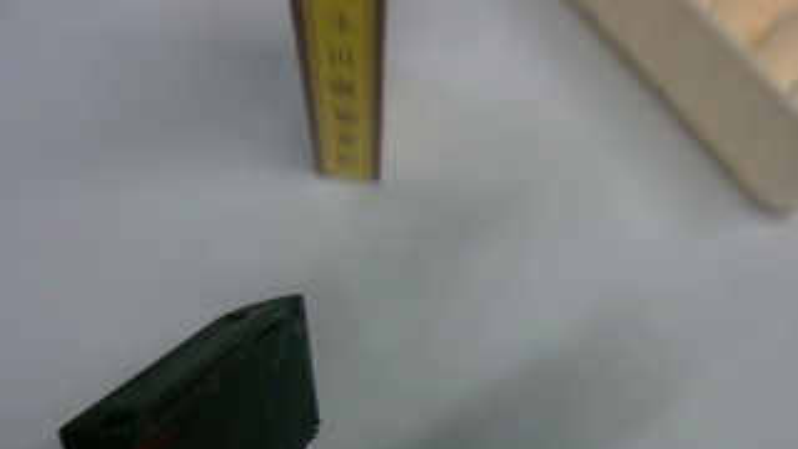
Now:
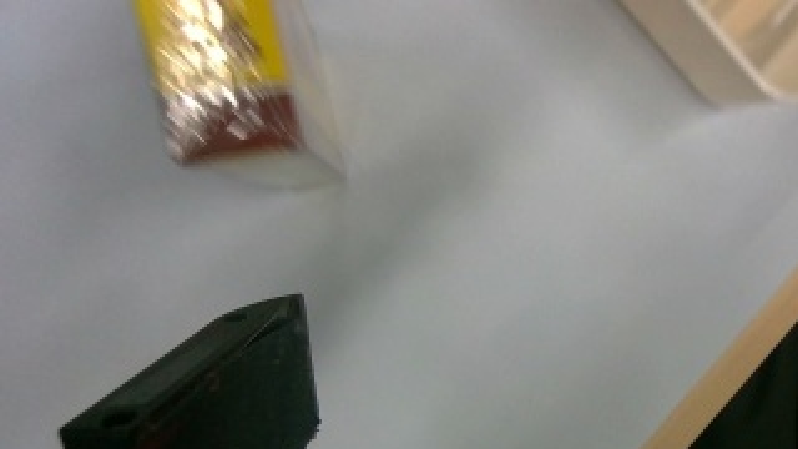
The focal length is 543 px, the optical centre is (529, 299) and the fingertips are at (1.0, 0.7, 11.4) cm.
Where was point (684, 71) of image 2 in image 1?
[736, 170]
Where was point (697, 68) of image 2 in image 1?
[751, 163]
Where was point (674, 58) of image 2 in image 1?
[726, 161]
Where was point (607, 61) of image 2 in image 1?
[659, 157]
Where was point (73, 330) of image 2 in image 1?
out of view
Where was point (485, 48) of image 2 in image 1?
[545, 119]
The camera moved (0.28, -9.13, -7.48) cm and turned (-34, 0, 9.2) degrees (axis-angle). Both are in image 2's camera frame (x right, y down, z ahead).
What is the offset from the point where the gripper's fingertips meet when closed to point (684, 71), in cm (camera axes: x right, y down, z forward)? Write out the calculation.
Match in image 1: (736, 170)
Lens distortion: small
Corrected for the turn = (736, 170) rotated by (34, 0, -9.2) degrees = (764, -347)
Shift in y = -347 - 71 = -418 px
Pixels from centre = -347 - 299 = -646 px
Depth = (focal length * move down - pixels from centre * move ahead) / shift = (543 * (-9.13) - (-646) * (-7.48)) / (-418) = (-4957.59 - 4832.08) / (-418) = -9789.67 / (-418) = 23.4 cm
Right of the camera = (x - centre x) * depth / focal length = (684 - 529) * 23.4 / 543 = 6.7 cm
Down from the camera = (y - centre y) * depth / focal length = (71 - 299) * 23.4 / 543 = -9.8 cm
From the fingertips = (right, down, depth) - fingertips = (6.7, -9.8, 23.4) - (1.0, 0.7, 11.4) = (5.7, -10.5, 12.0) cm
If I closed now, would that point be between the fingertips? no
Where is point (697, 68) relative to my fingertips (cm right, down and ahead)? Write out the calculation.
Match in image 1: (751, 163)
Lens distortion: small
Corrected for the turn = (751, 163) rotated by (34, 0, -9.2) degrees = (788, -367)
Shift in y = -367 - 68 = -435 px
Pixels from centre = -367 - 299 = -666 px
Depth = (focal length * move down - pixels from centre * move ahead) / shift = (543 * (-9.13) - (-666) * (-7.48)) / (-435) = (-4957.59 - 4981.68) / (-435) = -9939.27 / (-435) = 22.8 cm
Right of the camera = (x - centre x) * depth / focal length = (697 - 529) * 22.8 / 543 = 7.1 cm
Down from the camera = (y - centre y) * depth / focal length = (68 - 299) * 22.8 / 543 = -9.7 cm
From the fingertips = (right, down, depth) - fingertips = (7.1, -9.7, 22.8) - (1.0, 0.7, 11.4) = (6.1, -10.4, 11.4) cm
If I closed now, would that point be between the fingertips? no
